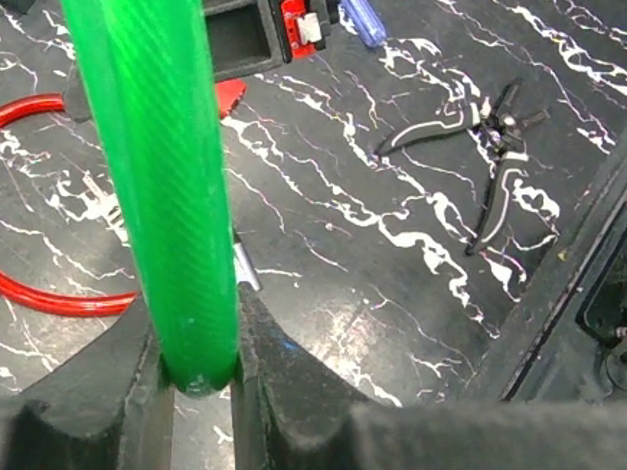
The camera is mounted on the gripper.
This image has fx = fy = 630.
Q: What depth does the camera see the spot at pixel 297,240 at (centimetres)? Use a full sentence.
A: The spot at pixel 297,240 sits 50.7 centimetres from the camera.
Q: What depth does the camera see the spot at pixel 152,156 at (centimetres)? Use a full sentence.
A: The spot at pixel 152,156 sits 7.0 centimetres from the camera.
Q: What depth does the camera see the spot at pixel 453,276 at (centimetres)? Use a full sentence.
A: The spot at pixel 453,276 sits 54.1 centimetres from the camera.
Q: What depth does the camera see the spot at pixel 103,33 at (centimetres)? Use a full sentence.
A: The spot at pixel 103,33 sits 6.0 centimetres from the camera.
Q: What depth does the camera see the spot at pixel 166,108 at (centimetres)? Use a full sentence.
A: The spot at pixel 166,108 sits 6.7 centimetres from the camera.
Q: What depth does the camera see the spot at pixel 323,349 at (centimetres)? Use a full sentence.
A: The spot at pixel 323,349 sits 49.3 centimetres from the camera.
